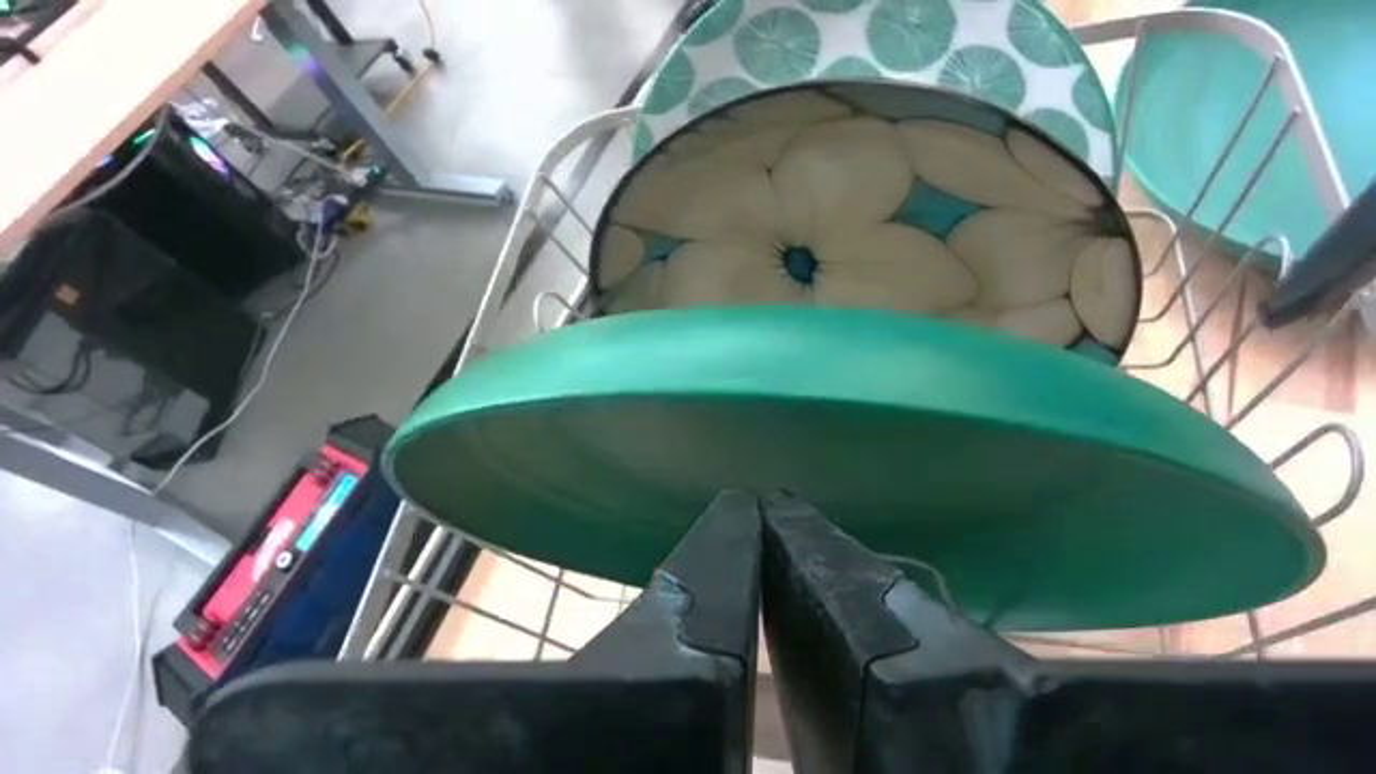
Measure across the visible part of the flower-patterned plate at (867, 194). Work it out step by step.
Actual size ≈ 17.5 cm
Opposite edges: (619, 185), (1129, 234)
Size in pixels = √((1129 − 619)² + (234 − 185)²) = 512 px
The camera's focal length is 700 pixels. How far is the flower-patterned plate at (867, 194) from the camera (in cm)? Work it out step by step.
Depth = focal length × actual size / size in pixels = 700 × 17.5 / 512 = 23.9 cm
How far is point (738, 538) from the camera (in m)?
0.085
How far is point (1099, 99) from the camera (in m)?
0.262
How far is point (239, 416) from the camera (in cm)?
196.7
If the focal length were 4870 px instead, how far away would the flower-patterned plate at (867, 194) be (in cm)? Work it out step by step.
Depth = focal length × actual size / size in pixels = 4870 × 17.5 / 512 = 166.5 cm
